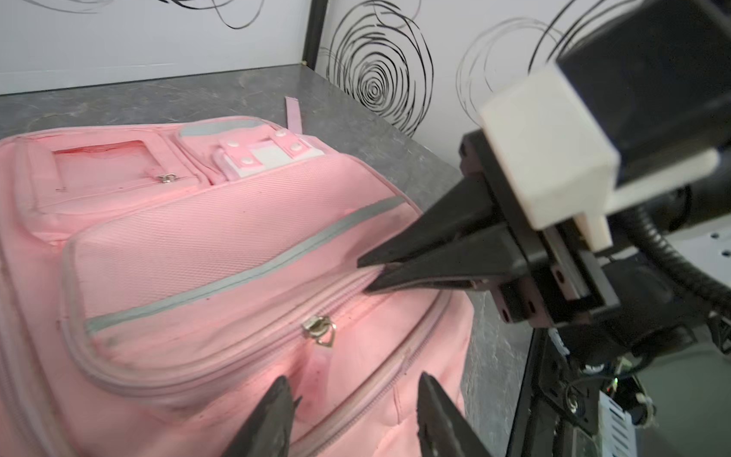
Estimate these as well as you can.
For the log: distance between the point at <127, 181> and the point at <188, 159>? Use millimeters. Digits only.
54
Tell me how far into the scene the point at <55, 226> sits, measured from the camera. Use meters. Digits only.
0.182
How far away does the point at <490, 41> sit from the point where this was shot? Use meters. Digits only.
0.562
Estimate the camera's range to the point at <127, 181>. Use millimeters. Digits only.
241
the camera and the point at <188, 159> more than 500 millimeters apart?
No
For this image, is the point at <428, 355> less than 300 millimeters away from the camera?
Yes
